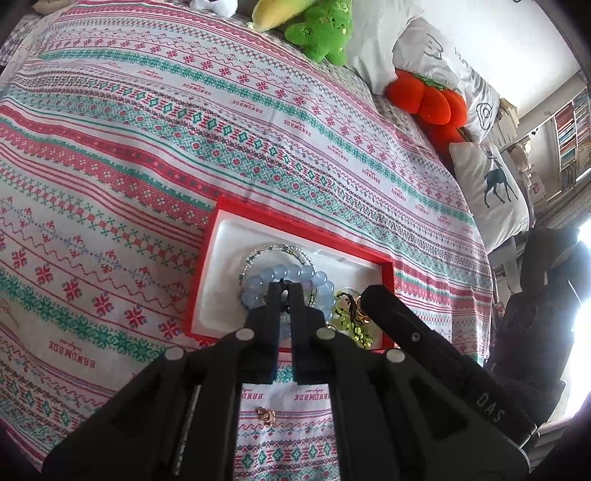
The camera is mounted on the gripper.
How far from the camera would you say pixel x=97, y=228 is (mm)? 125 mm
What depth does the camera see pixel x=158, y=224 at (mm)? 164 mm
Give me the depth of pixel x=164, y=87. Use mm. 191 mm
